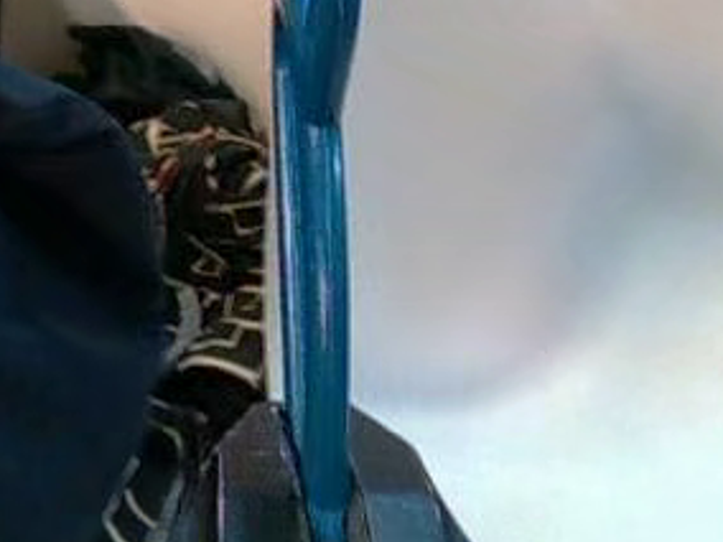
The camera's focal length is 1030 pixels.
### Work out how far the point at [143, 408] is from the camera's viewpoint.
41.0 centimeters.

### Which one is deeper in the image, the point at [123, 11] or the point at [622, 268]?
The point at [123, 11].

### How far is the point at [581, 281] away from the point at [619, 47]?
12.6 centimeters.

